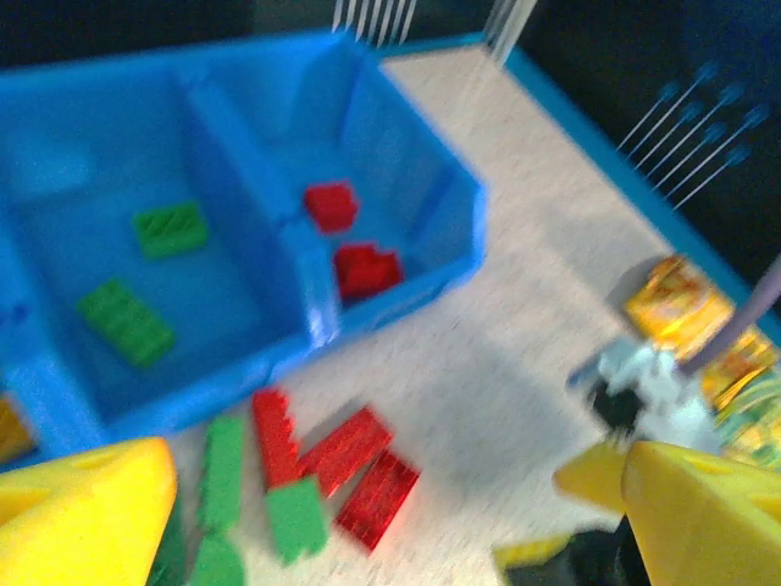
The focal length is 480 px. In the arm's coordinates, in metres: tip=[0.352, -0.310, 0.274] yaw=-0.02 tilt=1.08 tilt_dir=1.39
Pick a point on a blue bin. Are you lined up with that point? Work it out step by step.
Blue bin: at (228, 127)
Spot straight below the gripper: (287, 556)
Error right in the image ≈ -0.081 m
Error up in the image ≈ 0.248 m
Image right, in the arm's axes = (cos(yaw), sin(yaw)) = (cos(-0.02), sin(-0.02)) = (1.000, -0.020)
Image up, in the arm's axes = (-sin(yaw), cos(yaw)) = (0.020, 1.000)
Move = error right × image right + error up × image up = -0.081 × (1.000, -0.020) + 0.248 × (0.020, 1.000) = (-0.076, 0.250) m
New position = tip + move = (0.352, -0.310) + (-0.076, 0.250) = (0.276, -0.060) m
Length of the move = √((-0.076)² + 0.250²) = 0.261 m
Lined up (within 0.02 m)? 0.261 ≥ 0.02, so no
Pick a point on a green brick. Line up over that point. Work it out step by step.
Green brick: at (112, 310)
Spot straight below the gripper: (287, 556)
Error right in the image ≈ -0.140 m
Error up in the image ≈ 0.146 m
Image right, in the arm's axes = (cos(yaw), sin(yaw)) = (cos(-0.02), sin(-0.02)) = (1.000, -0.020)
Image up, in the arm's axes = (-sin(yaw), cos(yaw)) = (0.020, 1.000)
Move = error right × image right + error up × image up = -0.140 × (1.000, -0.020) + 0.146 × (0.020, 1.000) = (-0.137, 0.149) m
New position = tip + move = (0.352, -0.310) + (-0.137, 0.149) = (0.215, -0.161) m
Length of the move = √((-0.137)² + 0.149²) = 0.202 m
Lined up already (within 0.02 m)? 0.202 ≥ 0.02, so no
